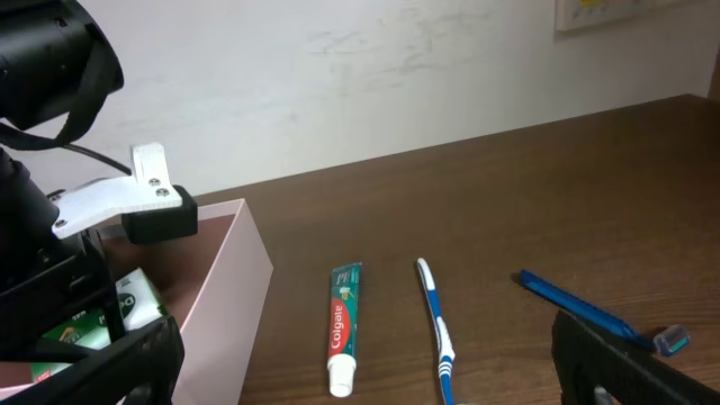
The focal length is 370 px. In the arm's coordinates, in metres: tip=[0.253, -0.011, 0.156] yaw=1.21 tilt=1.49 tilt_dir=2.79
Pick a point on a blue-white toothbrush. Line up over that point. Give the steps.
Blue-white toothbrush: pixel (446, 352)
Spot straight below the gripper: below the image
Offset right in the image ≈ 0.034 m
Offset up in the image ≈ 0.109 m
Image right, in the arm's axes = (cos(yaw), sin(yaw)) = (cos(1.21), sin(1.21)) = (0.353, 0.936)
Image up, in the arm's axes = (-sin(yaw), cos(yaw)) = (-0.936, 0.353)
Move = offset right * image right + offset up * image up = 0.034 * (0.353, 0.936) + 0.109 * (-0.936, 0.353) = (-0.090, 0.070) m
Target = tip + move = (0.253, -0.011) + (-0.090, 0.070) = (0.163, 0.059) m
Distance to move = sqrt((-0.090)^2 + 0.070^2) = 0.114 m
Lined up before the move (within 0.02 m)? 0.114 >= 0.02, so no
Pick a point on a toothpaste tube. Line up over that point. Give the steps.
Toothpaste tube: pixel (345, 275)
Spot straight below the gripper: below the image
Offset right in the image ≈ -0.042 m
Offset up in the image ≈ 0.212 m
Image right, in the arm's axes = (cos(yaw), sin(yaw)) = (cos(1.21), sin(1.21)) = (0.353, 0.936)
Image up, in the arm's axes = (-sin(yaw), cos(yaw)) = (-0.936, 0.353)
Move = offset right * image right + offset up * image up = -0.042 * (0.353, 0.936) + 0.212 * (-0.936, 0.353) = (-0.213, 0.036) m
Target = tip + move = (0.253, -0.011) + (-0.213, 0.036) = (0.040, 0.025) m
Distance to move = sqrt((-0.213)^2 + 0.036^2) = 0.216 m
Lined up before the move (within 0.02 m)? 0.216 >= 0.02, so no
